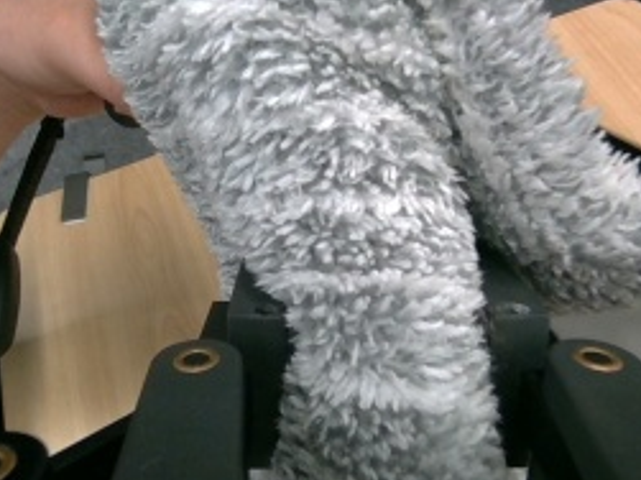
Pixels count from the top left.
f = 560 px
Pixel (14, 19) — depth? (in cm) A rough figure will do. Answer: 20
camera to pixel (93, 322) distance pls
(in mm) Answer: 407
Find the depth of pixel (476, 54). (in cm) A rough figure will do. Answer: 8
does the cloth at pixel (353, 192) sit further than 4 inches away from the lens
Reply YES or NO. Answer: NO
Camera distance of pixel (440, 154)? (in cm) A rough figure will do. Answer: 8
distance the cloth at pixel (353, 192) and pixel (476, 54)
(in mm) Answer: 25
